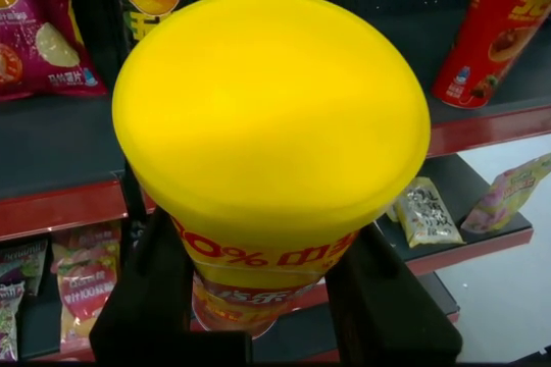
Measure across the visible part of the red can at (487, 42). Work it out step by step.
Actual size ≈ 6.7 cm
Edge pixels: (463, 25), (514, 61)
Size in pixels = √((514 − 463)² + (61 − 25)²) = 62 px
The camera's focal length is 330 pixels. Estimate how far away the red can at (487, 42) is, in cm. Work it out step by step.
Depth = focal length × actual size / size in pixels = 330 × 6.7 / 62 = 35.7 cm
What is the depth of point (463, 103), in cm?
39.5
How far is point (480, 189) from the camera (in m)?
0.871
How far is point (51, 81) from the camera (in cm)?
39.6
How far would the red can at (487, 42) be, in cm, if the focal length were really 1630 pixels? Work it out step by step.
Depth = focal length × actual size / size in pixels = 1630 × 6.7 / 62 = 176.1 cm
